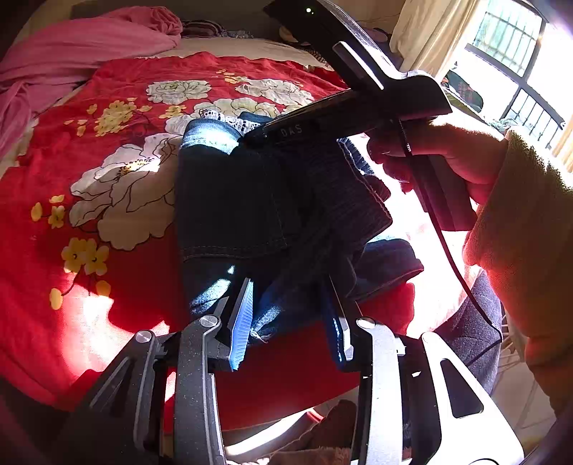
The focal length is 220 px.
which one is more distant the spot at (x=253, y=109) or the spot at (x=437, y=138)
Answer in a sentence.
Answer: I'd go with the spot at (x=253, y=109).
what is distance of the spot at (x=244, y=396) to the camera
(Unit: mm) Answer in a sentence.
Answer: It's about 109 millimetres away.
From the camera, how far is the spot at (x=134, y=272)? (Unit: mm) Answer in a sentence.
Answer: The depth is 120 millimetres.
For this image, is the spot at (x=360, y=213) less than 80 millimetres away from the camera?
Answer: No.
